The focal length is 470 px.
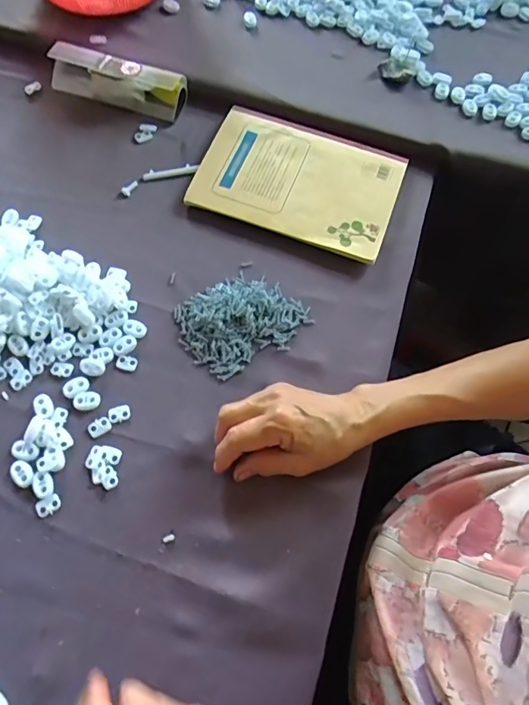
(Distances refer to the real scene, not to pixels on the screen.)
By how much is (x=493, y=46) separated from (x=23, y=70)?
0.594 m

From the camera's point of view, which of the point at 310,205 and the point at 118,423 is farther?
the point at 310,205

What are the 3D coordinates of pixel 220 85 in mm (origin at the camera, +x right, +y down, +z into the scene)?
(-51, -315, 554)

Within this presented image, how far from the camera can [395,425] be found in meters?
0.376

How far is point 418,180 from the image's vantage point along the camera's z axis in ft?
1.723

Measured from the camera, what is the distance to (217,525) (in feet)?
1.241

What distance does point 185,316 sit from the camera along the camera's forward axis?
449 millimetres

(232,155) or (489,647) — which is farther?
(232,155)

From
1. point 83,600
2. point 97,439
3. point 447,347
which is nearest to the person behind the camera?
point 83,600

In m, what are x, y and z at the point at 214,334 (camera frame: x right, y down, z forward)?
(-0.047, -0.017, 0.436)

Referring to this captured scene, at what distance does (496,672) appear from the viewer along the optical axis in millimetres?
260

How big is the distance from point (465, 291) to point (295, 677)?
1.985ft

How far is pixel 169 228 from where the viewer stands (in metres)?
0.489

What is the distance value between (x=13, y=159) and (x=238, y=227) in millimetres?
263

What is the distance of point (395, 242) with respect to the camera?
1.590 feet

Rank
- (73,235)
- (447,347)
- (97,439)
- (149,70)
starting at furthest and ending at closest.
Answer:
(447,347) > (149,70) > (73,235) > (97,439)

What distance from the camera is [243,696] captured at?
335 millimetres

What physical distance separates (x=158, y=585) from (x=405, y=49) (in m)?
0.636

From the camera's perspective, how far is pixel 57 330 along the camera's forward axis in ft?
1.432

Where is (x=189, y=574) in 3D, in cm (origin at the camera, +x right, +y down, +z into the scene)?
(-5.8, 17.4, 36.7)

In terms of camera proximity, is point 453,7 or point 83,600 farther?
point 453,7

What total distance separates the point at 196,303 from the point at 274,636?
28.6 cm

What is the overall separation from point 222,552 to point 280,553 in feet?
0.152
